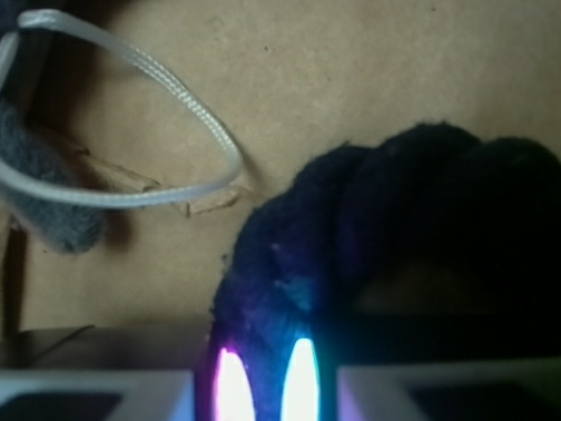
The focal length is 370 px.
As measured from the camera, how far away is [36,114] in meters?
0.069

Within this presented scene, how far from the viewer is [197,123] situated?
0.065 meters

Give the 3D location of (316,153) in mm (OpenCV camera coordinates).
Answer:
(6, -10, 63)

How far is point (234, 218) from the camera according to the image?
6.6 cm

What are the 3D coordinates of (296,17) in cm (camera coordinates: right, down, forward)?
(0.3, -3.2, 6.1)

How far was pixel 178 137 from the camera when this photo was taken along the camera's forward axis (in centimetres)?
6.6

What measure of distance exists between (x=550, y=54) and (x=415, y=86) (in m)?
0.021

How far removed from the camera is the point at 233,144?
0.061m

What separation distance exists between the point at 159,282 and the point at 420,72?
2.30 inches

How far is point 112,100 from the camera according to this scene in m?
0.066

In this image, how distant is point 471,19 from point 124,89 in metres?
0.060

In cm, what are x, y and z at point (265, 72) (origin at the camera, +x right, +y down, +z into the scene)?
(-0.2, -2.3, 6.2)

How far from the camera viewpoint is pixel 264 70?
6.2 cm

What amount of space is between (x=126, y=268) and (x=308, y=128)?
0.144 ft

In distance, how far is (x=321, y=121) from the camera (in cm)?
6.2

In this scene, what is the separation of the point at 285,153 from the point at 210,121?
14 mm

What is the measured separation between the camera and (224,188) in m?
0.065
